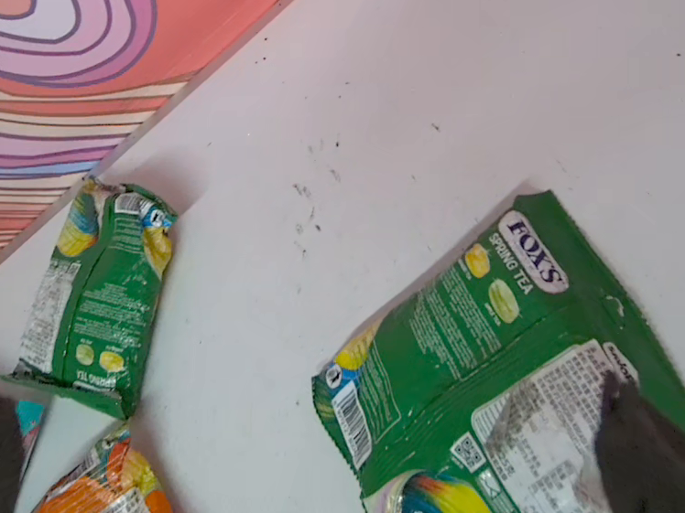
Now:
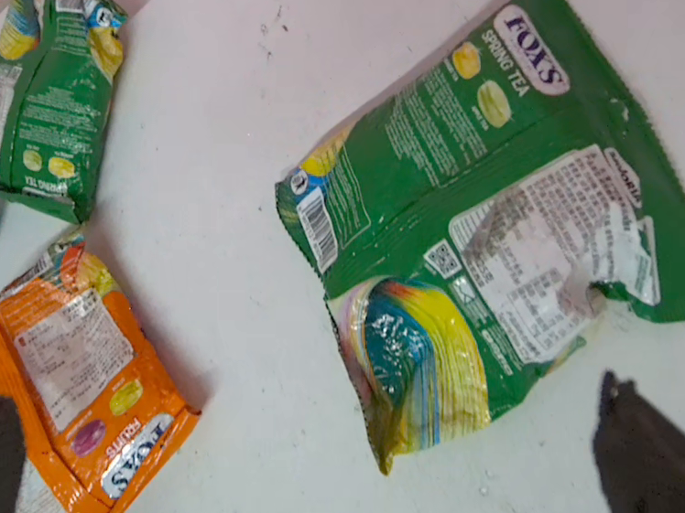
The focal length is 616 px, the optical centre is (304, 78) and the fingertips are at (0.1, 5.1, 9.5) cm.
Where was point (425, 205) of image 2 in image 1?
[448, 398]
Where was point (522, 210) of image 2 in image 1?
[535, 403]
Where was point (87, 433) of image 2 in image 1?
out of view
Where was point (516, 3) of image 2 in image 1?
[517, 209]
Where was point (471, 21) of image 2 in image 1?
[480, 224]
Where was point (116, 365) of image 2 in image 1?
out of view
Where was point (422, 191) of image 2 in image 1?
[446, 384]
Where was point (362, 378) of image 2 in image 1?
out of view
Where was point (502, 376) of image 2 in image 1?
out of view
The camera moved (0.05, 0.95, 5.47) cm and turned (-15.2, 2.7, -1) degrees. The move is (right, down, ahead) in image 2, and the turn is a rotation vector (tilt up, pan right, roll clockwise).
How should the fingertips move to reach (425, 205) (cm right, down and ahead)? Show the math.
Same point in image 1: (448, 398)
Lens distortion: small, but non-square pixels can throw off triangulation
Estimated depth ≈ 25.5 cm
Right of the camera ≈ 5.0 cm
Down from the camera ≈ 4.9 cm
From the fingertips = (right, down, depth) - fingertips = (5.0, 4.9, 25.5) - (0.1, 5.1, 9.5) = (4.9, -0.2, 16.0) cm
Between the fingers? no
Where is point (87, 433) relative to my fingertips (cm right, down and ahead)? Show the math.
Same point in image 1: out of view, so can't triangulate
Estimated depth ≈ 30.3 cm
Right of the camera ≈ -10.7 cm
Down from the camera ≈ 16.3 cm
From the fingertips = (right, down, depth) - fingertips = (-10.7, 16.3, 30.3) - (0.1, 5.1, 9.5) = (-10.8, 11.2, 20.8) cm
Between the fingers? no
